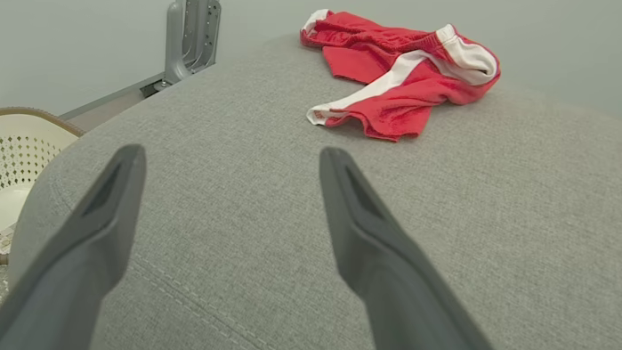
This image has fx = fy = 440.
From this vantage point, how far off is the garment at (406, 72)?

0.445 metres

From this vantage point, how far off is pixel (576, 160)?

0.411 metres

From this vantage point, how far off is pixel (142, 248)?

0.263 metres

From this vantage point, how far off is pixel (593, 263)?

0.313 metres

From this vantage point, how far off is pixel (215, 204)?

0.289 metres

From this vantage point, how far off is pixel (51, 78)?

0.687 metres

